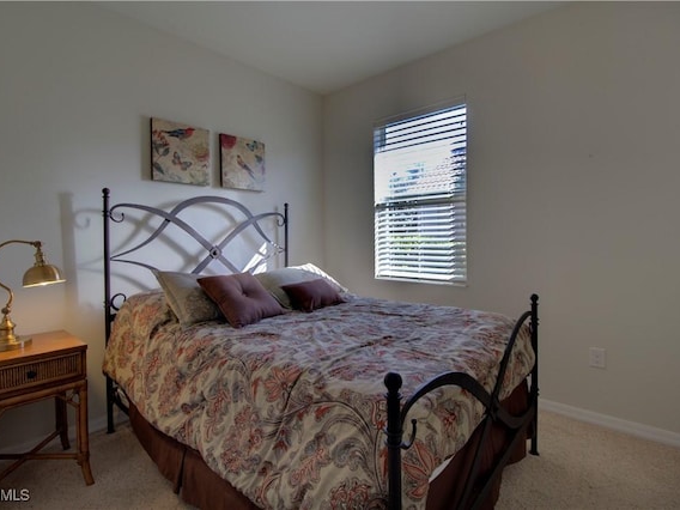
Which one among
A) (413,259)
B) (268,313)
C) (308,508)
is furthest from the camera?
(413,259)

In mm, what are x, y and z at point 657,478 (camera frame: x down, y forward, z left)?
(1096, 1971, -1558)

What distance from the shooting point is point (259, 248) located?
3.39 meters

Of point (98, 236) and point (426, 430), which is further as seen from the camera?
point (98, 236)

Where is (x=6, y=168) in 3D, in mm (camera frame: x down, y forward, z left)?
(-473, 2098, 1816)

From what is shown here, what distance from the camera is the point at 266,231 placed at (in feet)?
11.4

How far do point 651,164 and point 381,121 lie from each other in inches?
79.3

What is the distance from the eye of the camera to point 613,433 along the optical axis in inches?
95.5

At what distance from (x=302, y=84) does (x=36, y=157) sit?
2.31 meters

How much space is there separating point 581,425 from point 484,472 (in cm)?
137

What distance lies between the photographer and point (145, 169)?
267 centimetres

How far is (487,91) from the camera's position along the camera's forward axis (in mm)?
2917

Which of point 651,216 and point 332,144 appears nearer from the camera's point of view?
point 651,216

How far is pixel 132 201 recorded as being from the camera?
102 inches

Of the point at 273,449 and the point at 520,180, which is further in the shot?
the point at 520,180

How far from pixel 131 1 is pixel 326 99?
77.0 inches

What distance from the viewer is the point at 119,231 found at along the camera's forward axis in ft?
8.32

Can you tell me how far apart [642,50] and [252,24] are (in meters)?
2.42

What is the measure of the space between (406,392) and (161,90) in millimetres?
2647

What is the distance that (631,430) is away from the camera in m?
2.42

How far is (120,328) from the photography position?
2.29 m

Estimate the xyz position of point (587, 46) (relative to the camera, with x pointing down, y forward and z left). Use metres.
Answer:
(-1.31, 2.50, -1.54)

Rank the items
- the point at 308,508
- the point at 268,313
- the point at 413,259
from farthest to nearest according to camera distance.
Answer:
the point at 413,259 → the point at 268,313 → the point at 308,508
